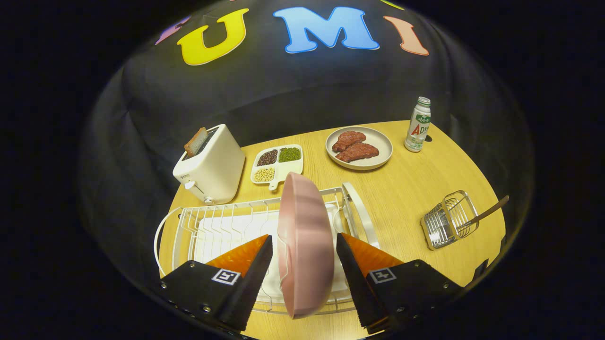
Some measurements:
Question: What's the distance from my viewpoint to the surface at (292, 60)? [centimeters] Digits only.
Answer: 38.1

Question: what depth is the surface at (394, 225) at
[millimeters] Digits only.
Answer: 254

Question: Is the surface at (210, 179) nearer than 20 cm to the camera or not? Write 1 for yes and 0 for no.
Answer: 0

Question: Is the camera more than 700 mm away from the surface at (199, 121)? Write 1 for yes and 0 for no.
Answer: 0

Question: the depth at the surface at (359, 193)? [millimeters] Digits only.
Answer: 330

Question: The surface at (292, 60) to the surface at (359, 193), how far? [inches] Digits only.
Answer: 20.7

